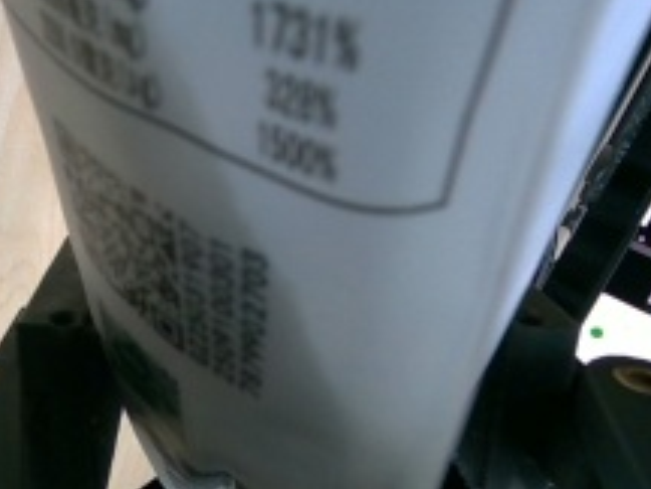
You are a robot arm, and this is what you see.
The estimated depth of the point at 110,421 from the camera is 0.082 m.
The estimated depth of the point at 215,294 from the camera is 0.059 m.
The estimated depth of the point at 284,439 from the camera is 0.070 m.
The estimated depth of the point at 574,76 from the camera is 0.043 m.
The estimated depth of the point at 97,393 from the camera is 0.080 m.
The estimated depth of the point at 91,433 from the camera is 0.080 m.
